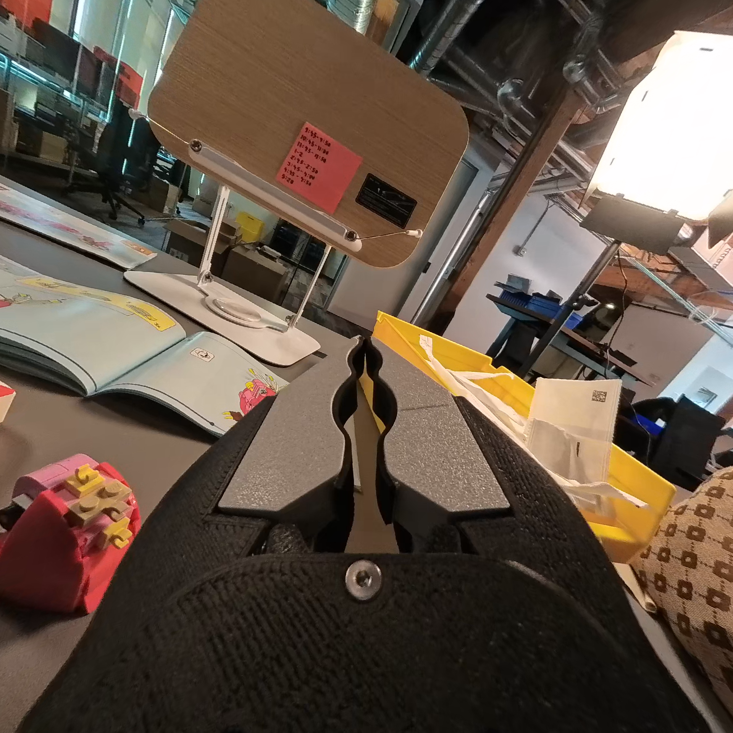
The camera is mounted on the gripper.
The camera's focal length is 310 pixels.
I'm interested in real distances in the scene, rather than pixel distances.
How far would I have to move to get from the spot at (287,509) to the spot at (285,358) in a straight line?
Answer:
33 centimetres
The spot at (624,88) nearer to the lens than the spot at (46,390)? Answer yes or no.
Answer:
no
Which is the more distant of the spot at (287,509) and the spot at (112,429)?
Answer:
the spot at (112,429)
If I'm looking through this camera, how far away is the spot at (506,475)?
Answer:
7 centimetres
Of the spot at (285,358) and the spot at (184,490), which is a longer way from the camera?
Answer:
the spot at (285,358)
